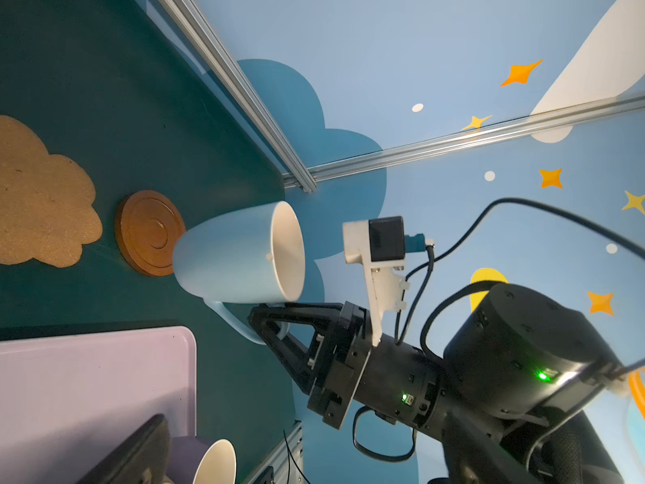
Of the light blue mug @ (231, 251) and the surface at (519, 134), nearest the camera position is the light blue mug @ (231, 251).
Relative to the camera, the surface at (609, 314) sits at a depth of 66.2 centimeters.
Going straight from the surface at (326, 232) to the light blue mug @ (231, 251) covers 64.1 centimeters.
